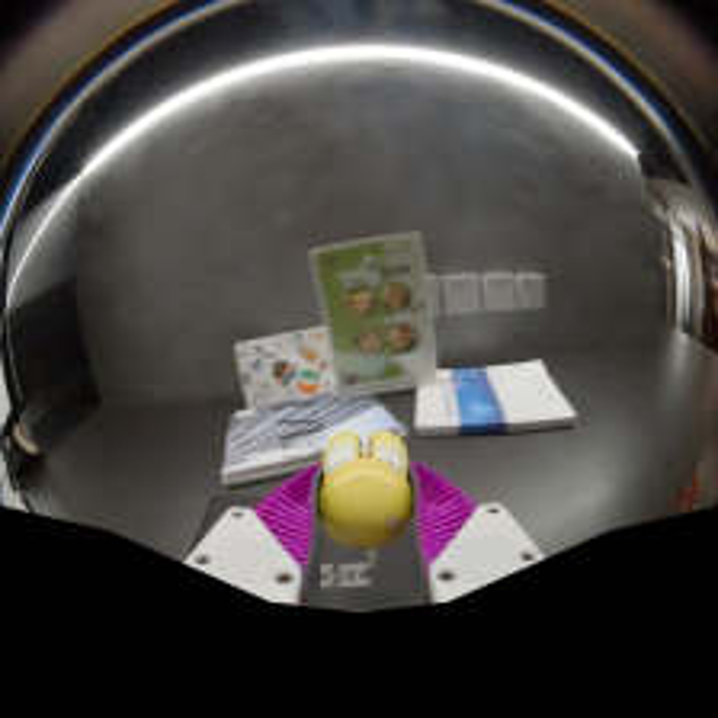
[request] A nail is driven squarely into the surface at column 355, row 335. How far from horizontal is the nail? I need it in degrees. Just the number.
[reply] 1
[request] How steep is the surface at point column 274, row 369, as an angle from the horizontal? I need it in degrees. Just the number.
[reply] 73
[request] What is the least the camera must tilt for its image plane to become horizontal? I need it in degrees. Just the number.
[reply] 70
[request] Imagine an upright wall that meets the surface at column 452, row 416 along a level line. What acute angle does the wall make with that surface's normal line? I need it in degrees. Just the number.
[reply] 3
